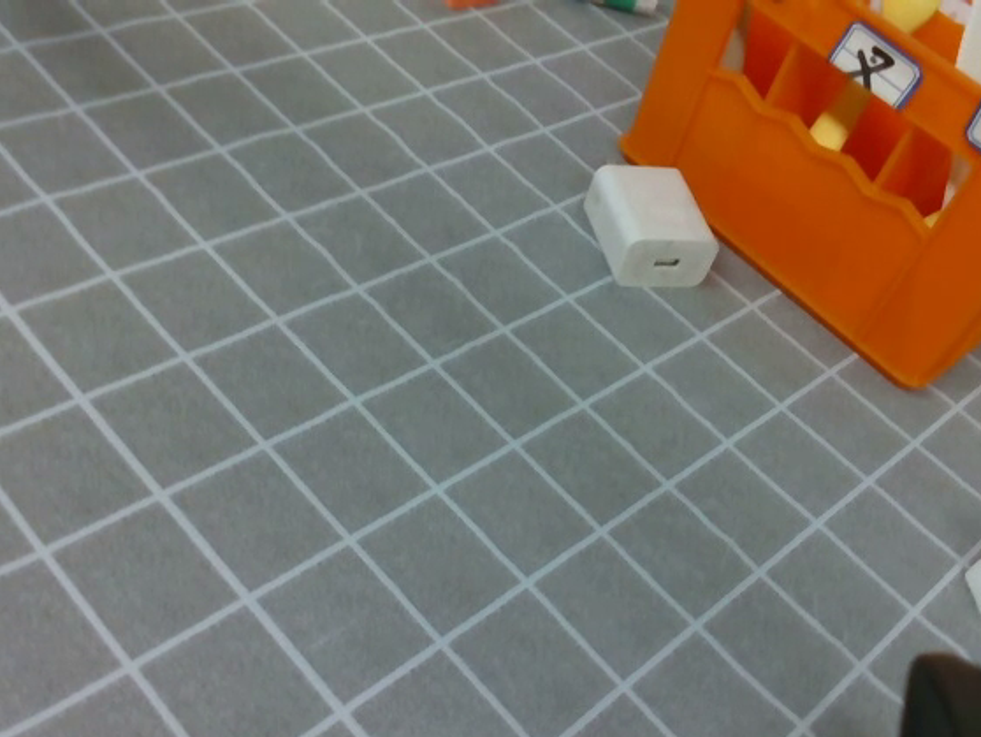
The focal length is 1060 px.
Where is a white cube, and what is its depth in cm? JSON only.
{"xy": [656, 238], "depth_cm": 47.6}
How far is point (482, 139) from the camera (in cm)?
53.0
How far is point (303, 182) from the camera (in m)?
0.473
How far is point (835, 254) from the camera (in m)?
0.503
